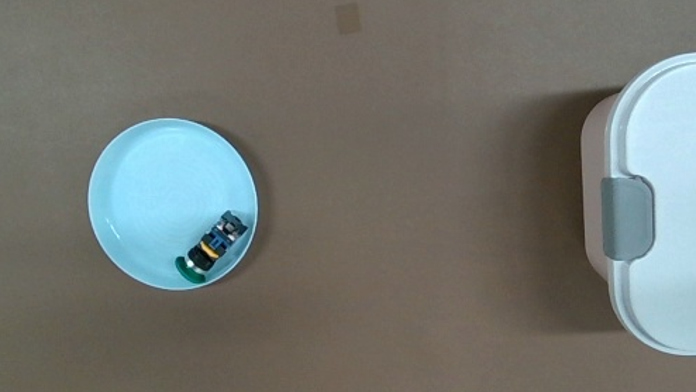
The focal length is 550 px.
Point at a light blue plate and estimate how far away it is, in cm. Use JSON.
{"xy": [165, 179], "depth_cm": 59.4}
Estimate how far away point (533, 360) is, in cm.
59.7
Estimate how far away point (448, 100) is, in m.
0.564
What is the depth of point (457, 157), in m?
0.572
